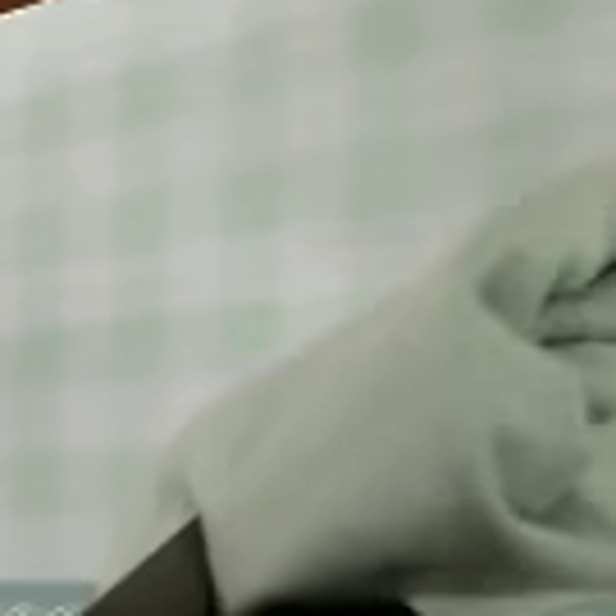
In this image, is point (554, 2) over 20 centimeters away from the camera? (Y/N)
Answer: Y
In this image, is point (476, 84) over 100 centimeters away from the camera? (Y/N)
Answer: N
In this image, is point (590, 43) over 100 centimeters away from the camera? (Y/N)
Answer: N
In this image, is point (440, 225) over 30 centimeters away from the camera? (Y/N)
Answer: Y
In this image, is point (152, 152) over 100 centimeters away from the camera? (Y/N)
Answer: N
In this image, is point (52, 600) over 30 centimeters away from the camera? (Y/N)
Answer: Y
